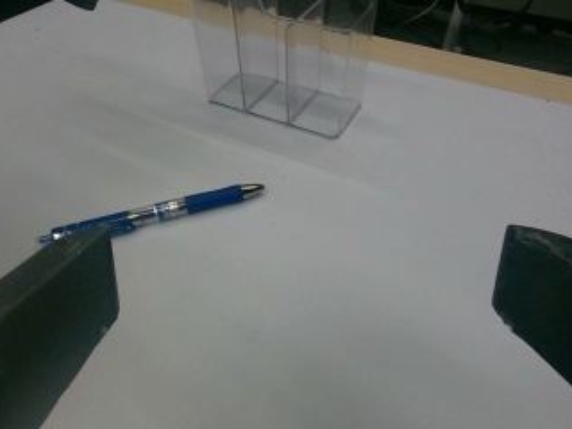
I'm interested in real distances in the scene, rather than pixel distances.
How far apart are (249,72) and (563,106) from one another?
0.260 m

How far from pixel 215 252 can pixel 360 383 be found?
11.1 centimetres

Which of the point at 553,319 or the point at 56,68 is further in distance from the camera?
the point at 56,68

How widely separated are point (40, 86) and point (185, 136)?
0.183 metres

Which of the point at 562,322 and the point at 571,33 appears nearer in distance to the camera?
the point at 562,322

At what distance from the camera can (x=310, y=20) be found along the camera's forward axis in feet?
0.815

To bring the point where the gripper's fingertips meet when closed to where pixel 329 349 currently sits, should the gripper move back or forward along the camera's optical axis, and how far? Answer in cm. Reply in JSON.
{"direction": "forward", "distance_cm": 8.7}

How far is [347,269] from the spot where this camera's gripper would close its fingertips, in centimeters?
12.6

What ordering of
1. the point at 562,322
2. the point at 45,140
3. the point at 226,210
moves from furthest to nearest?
the point at 45,140 → the point at 226,210 → the point at 562,322

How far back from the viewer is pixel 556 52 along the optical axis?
160.3 centimetres

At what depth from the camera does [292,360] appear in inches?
7.73

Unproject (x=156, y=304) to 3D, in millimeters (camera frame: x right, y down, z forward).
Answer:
(-73, 51, 216)

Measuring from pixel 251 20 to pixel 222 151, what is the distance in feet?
0.313

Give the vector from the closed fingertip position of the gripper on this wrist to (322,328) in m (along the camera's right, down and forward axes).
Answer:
(0.016, 0.054, 0.094)

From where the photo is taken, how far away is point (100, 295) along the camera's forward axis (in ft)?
0.259

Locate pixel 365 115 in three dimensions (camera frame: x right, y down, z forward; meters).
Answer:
(0.066, -0.083, 0.330)

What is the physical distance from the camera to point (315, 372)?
192 mm

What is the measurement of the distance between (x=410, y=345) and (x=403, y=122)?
0.190 meters

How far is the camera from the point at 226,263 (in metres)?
0.234

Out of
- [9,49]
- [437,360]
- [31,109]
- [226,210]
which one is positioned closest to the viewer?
[437,360]

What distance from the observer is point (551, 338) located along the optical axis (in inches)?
3.11

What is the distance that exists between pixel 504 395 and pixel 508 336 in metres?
0.031

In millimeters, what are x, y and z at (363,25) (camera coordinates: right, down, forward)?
(52, -126, 261)

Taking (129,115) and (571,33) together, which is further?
(571,33)

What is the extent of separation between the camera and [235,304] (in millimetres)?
217

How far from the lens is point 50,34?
449 millimetres

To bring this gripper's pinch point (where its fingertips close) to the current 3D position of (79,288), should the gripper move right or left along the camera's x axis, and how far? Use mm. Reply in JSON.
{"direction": "left", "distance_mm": 43}
